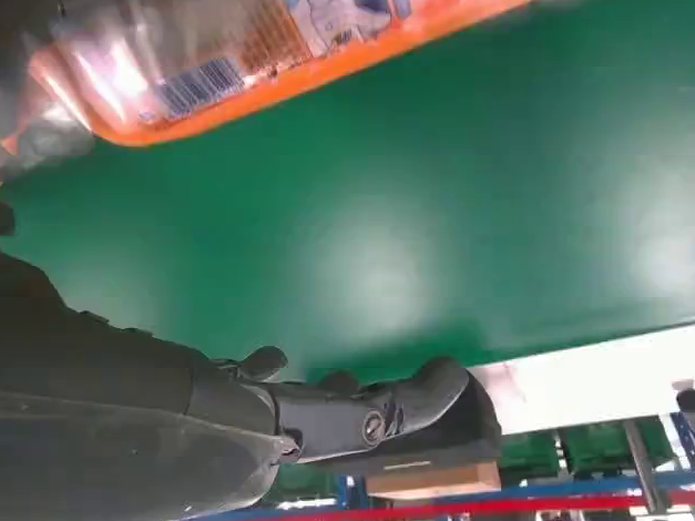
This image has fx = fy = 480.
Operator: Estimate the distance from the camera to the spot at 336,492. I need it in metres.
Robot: 2.19 m
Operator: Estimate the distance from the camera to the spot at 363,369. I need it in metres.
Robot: 0.58 m
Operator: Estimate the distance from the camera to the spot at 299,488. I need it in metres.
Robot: 2.21 m
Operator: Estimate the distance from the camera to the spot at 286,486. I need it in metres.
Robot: 2.23 m
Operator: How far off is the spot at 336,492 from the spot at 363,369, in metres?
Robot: 1.86 m
